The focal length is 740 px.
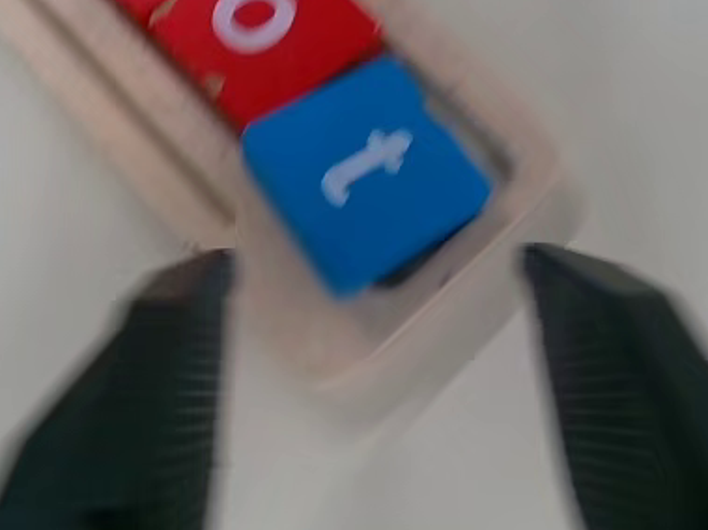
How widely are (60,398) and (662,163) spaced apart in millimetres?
113

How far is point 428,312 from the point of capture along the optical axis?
5.08 inches

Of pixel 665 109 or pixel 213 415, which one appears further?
pixel 665 109

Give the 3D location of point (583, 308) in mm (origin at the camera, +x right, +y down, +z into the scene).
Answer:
(26, 5, 84)

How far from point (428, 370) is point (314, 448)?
0.023 metres

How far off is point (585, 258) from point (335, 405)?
48mm

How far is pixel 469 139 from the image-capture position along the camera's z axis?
5.41 inches

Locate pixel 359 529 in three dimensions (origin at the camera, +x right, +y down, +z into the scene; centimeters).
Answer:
(0.1, 4.0, 11.5)

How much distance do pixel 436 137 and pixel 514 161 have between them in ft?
0.057

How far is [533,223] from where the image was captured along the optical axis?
134 millimetres

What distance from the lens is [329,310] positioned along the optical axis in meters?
0.129

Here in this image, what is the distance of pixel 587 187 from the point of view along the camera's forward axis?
136mm

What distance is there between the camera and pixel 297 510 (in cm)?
11.6

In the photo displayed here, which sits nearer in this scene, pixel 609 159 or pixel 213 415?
pixel 213 415

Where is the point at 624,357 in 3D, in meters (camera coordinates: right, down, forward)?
(0.027, 0.009, 0.074)

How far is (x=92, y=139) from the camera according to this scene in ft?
0.461

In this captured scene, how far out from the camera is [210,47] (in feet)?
0.445

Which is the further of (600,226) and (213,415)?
(600,226)

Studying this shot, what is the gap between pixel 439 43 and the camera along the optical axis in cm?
14.2

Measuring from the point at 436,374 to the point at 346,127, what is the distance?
0.147ft
